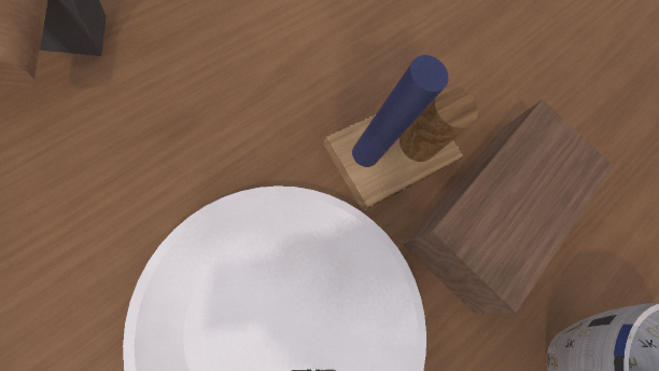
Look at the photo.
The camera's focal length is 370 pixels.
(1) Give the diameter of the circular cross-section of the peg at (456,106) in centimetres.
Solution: 2.1
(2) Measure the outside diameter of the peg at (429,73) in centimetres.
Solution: 1.5
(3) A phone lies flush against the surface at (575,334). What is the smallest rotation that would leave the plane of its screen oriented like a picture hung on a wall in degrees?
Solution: 16
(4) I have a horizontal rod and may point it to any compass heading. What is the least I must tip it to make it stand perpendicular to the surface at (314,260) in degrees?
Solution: 90
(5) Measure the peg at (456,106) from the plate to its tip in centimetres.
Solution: 3.7
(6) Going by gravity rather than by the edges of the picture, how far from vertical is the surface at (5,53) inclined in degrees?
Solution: 62
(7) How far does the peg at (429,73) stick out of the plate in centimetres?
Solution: 6.7
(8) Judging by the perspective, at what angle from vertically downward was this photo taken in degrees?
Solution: 24
